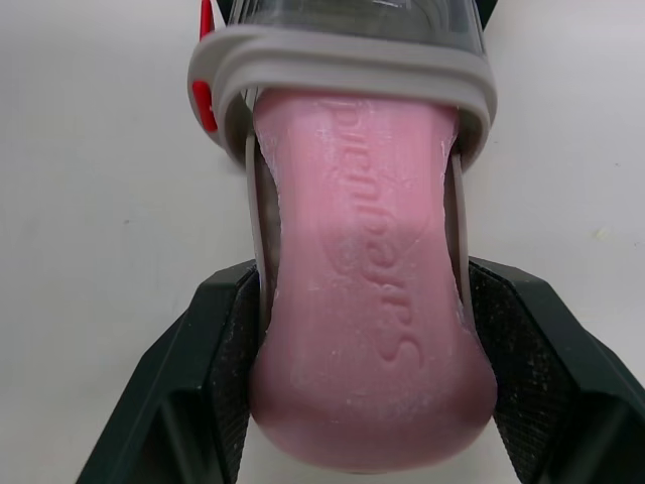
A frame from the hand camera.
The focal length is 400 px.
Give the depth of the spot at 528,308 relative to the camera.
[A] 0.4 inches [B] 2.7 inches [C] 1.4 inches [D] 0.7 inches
[B] 2.7 inches
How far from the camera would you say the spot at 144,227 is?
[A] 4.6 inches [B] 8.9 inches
[A] 4.6 inches
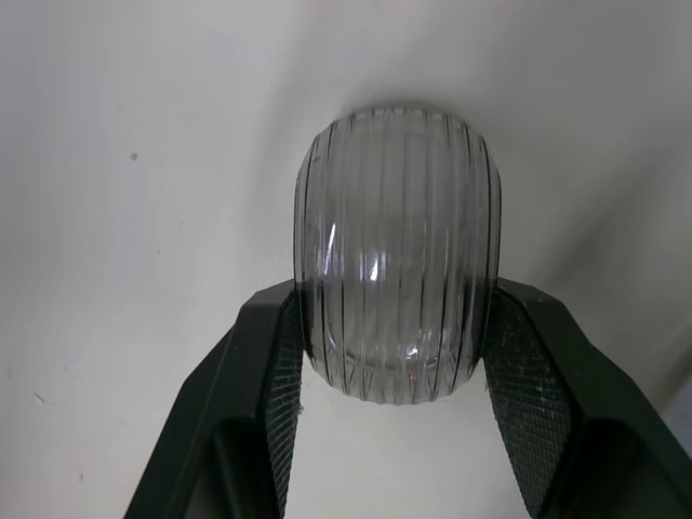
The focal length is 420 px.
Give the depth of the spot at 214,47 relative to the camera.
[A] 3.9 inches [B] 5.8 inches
[A] 3.9 inches
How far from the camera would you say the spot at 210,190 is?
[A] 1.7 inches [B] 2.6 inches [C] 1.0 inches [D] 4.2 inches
[D] 4.2 inches
